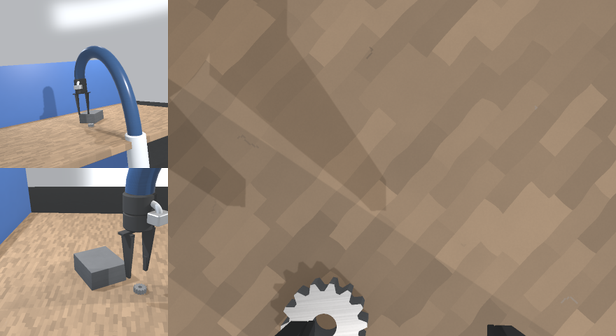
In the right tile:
- the gear seen at (330, 304) depth value (mm): 213
- depth of the surface at (308, 129) (mm): 230
- range the surface at (203, 318) to the gear seen at (330, 304) (mm): 62
- distance between the surface at (608, 166) and the surface at (350, 216) (mm): 120
